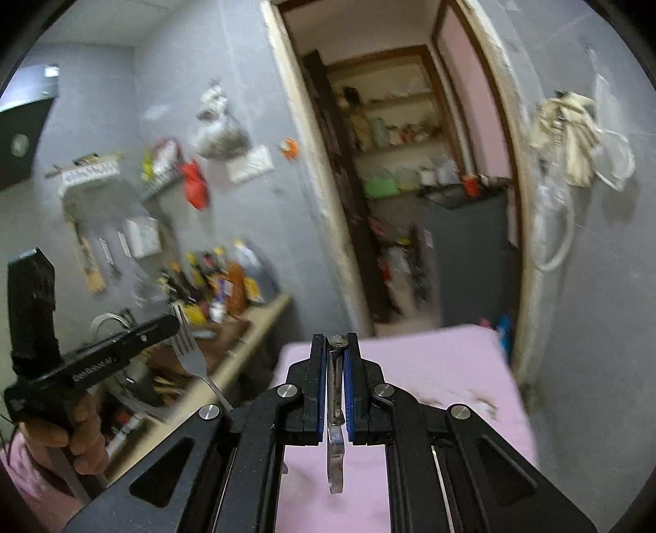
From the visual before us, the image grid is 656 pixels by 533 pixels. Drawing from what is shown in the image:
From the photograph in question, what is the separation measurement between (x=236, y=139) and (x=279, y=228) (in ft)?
1.160

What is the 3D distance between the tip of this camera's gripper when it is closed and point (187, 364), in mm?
133

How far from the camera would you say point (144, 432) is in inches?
15.75

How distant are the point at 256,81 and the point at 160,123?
1.695 feet

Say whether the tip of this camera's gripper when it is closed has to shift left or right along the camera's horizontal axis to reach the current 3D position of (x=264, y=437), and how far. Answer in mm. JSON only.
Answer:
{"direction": "left", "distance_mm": 19}

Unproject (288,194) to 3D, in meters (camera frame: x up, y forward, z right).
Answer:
(0.276, 0.806, -0.139)

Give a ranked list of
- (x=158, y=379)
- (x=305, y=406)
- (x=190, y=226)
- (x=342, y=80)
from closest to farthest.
(x=305, y=406)
(x=158, y=379)
(x=190, y=226)
(x=342, y=80)

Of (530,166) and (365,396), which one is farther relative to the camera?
(530,166)

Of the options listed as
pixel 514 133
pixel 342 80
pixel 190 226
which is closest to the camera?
pixel 514 133

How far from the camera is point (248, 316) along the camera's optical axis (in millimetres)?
871

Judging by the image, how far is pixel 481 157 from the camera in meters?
1.313

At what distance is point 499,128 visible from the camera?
898mm

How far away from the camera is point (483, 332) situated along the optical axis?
465mm

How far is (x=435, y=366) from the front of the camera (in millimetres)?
441

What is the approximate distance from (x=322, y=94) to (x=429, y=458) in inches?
67.99

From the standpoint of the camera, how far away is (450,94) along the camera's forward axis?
52.46 inches

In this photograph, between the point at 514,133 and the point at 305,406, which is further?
the point at 514,133

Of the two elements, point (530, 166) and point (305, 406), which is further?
point (530, 166)

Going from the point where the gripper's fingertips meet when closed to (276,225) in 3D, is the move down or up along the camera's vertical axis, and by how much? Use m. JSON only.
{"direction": "up", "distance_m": 0.217}

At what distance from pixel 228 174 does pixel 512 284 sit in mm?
1421

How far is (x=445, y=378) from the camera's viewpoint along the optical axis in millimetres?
406

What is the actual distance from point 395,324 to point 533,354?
3.561ft

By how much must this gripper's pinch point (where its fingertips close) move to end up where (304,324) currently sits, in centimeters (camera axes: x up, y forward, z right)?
(-15.7, 88.3, -10.2)

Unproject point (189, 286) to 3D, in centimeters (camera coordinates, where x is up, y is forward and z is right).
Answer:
(-3.8, 86.4, -53.9)

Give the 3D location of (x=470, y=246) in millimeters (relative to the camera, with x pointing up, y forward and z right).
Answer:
(143, 1060, 668)

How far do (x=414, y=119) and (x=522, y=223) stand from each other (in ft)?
4.770

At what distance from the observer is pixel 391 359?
498 mm
